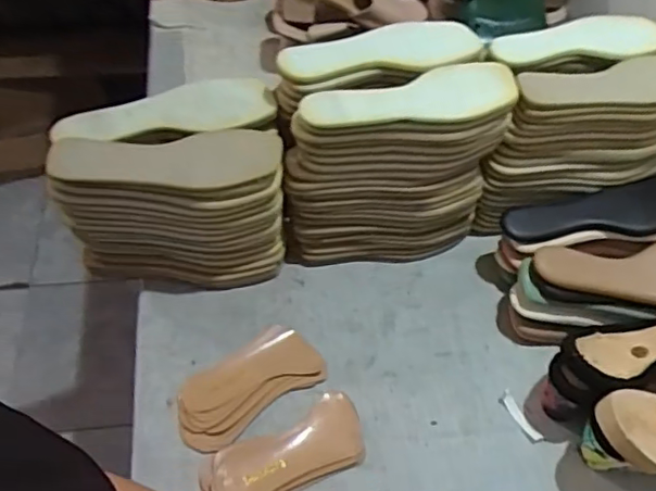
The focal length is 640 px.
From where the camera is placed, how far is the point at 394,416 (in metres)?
0.722

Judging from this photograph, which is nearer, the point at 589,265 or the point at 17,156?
the point at 589,265

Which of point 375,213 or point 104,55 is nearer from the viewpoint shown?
point 375,213

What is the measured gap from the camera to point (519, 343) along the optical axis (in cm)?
79.4

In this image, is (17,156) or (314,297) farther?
(17,156)

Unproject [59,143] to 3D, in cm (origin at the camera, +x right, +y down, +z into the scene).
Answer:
(-28.2, -10.7, 67.4)

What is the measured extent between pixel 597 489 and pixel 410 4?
759 mm

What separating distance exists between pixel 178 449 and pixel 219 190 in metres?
0.273

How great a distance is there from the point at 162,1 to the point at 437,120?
25.91 inches

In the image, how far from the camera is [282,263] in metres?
0.819

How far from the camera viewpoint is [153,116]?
713 mm

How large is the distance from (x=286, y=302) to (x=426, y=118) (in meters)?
0.283

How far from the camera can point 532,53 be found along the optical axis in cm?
80.8

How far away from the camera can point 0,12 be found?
1669mm

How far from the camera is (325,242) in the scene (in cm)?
81.6

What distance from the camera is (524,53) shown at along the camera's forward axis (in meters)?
0.807

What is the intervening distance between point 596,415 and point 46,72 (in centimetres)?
158.2

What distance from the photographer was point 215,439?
0.676 m

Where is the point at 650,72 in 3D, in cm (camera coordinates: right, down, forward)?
(40.0, -21.5, 79.8)

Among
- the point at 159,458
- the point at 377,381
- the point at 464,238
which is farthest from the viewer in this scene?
the point at 464,238

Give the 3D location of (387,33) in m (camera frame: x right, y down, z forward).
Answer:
(0.070, -0.252, 0.761)

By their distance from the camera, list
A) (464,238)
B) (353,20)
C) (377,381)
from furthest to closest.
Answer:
(353,20) > (464,238) > (377,381)

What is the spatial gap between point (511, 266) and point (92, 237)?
1.656 ft
